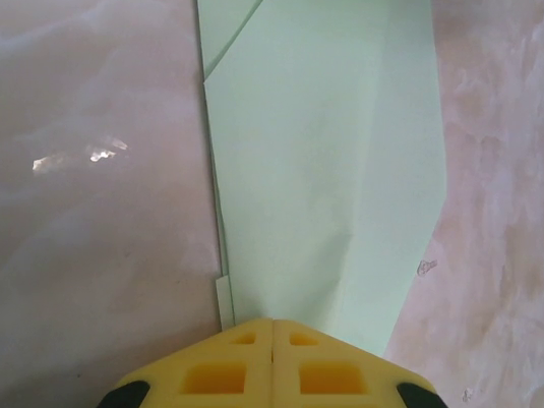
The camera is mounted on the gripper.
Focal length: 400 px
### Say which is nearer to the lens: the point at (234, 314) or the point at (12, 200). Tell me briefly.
The point at (12, 200) is closest.

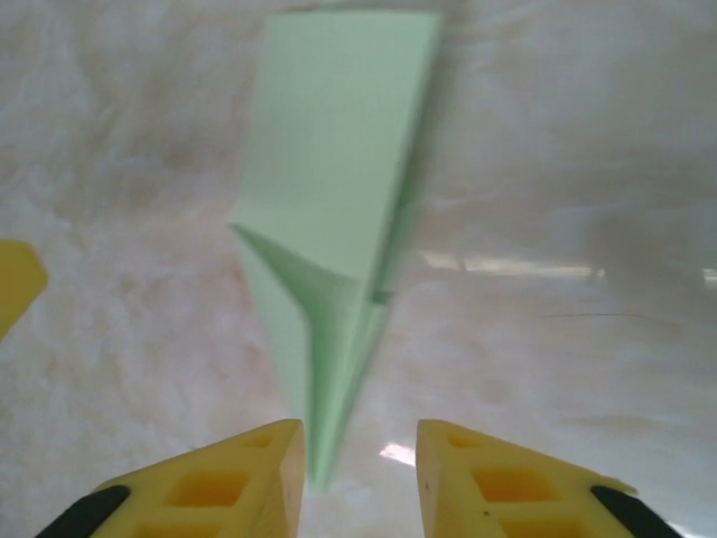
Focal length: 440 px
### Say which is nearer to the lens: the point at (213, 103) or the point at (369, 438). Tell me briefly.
The point at (369, 438) is closest.

